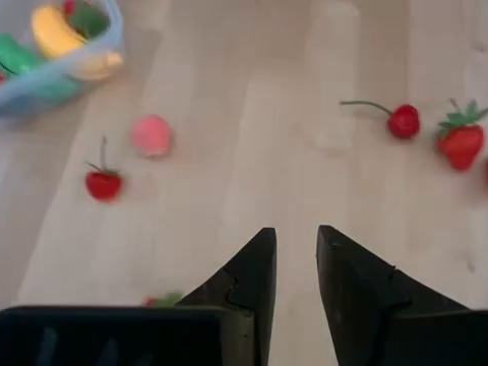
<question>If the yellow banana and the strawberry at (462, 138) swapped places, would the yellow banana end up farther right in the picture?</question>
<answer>yes</answer>
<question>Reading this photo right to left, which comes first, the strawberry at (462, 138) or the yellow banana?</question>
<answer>the strawberry</answer>
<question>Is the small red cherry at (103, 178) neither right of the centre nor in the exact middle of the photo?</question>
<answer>yes</answer>
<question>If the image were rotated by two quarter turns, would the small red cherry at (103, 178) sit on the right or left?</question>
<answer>right</answer>
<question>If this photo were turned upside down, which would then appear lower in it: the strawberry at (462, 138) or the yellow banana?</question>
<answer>the yellow banana</answer>
